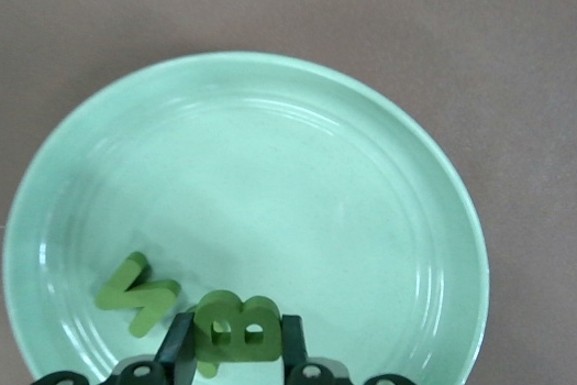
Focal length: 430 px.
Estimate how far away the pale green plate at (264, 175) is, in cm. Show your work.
Real span ≈ 18.3 cm
Edge pixels: (12, 207), (483, 236)
Span in pixels = sqrt((483 - 12)^2 + (236 - 207)^2) = 472 px
Depth = focal length * real span / span in pixels = 430 * 18.3 / 472 = 16.7 cm
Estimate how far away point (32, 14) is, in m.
0.18
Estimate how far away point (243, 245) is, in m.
0.19
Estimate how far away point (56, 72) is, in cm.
18.3
